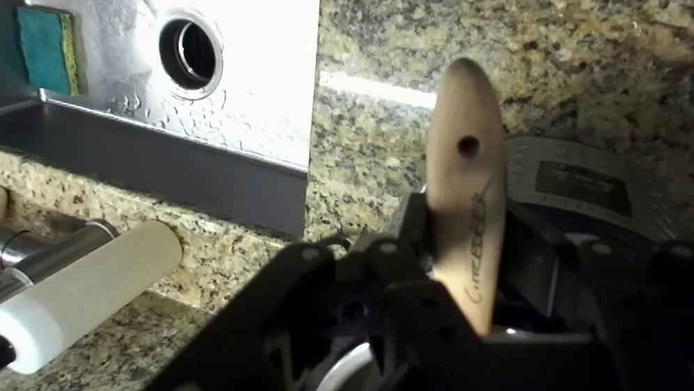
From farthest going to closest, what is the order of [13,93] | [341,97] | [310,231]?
[13,93] → [310,231] → [341,97]

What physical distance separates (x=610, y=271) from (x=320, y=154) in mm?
356

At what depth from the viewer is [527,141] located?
1.011 ft

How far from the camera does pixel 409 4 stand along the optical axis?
37.4 centimetres

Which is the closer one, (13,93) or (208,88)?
(208,88)

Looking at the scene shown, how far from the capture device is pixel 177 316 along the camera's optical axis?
1.921 feet

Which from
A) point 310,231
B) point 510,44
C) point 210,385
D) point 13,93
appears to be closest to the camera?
point 210,385

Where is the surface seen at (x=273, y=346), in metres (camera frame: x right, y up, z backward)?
(-0.013, -0.028, -0.095)

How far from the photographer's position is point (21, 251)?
0.551m

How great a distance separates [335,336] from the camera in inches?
4.73

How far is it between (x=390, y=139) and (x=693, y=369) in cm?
35.3

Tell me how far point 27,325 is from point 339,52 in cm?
33.4

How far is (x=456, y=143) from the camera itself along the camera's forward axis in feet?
0.483

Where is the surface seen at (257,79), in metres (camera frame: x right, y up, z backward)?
(-0.109, 0.144, -0.631)

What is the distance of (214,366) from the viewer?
0.292 ft

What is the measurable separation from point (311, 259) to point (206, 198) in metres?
0.484

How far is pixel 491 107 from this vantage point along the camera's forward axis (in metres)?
0.147

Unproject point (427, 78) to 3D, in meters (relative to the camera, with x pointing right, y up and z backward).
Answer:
(0.062, 0.091, -0.390)

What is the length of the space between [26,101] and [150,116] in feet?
0.640

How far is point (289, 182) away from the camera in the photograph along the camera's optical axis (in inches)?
24.87

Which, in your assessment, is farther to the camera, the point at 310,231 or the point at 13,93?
the point at 13,93

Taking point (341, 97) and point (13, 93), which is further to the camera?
point (13, 93)

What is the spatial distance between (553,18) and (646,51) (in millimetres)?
64
